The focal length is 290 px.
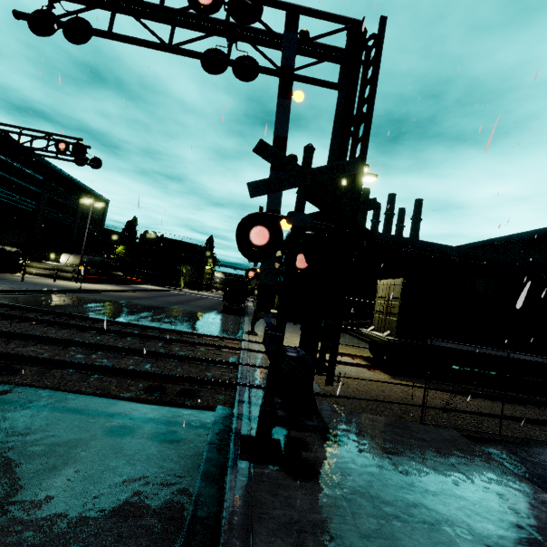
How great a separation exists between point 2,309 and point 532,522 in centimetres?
1823

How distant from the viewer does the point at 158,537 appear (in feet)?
10.3

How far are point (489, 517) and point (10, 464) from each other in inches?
258

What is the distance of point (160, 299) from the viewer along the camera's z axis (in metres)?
34.0

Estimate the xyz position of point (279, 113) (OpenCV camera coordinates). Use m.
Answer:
(0.10, -2.73, 4.98)

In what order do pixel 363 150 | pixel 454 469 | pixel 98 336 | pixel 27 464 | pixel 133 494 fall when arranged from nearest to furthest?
pixel 133 494 < pixel 27 464 < pixel 454 469 < pixel 363 150 < pixel 98 336

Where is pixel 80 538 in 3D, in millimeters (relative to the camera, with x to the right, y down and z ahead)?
(-2005, 2752, 2990)

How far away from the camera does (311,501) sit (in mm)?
3719

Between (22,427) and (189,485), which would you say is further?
(22,427)

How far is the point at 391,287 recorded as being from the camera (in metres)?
13.7

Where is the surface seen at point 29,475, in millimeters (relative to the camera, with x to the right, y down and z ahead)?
(-3161, 2615, 3739)

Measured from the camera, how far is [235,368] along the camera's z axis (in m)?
9.47

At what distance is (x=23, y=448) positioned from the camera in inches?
166

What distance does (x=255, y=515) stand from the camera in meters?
3.33

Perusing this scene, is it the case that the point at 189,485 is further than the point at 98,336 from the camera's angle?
No

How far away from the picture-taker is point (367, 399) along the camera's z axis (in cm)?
791

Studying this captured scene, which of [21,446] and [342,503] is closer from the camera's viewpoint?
[342,503]

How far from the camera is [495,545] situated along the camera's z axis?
347 cm

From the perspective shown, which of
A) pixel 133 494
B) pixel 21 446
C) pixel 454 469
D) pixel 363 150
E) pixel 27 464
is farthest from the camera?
pixel 363 150

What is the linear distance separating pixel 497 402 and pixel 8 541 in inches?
513

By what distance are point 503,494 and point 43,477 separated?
6777 millimetres

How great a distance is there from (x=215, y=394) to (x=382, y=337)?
844cm

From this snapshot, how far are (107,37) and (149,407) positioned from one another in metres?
8.40
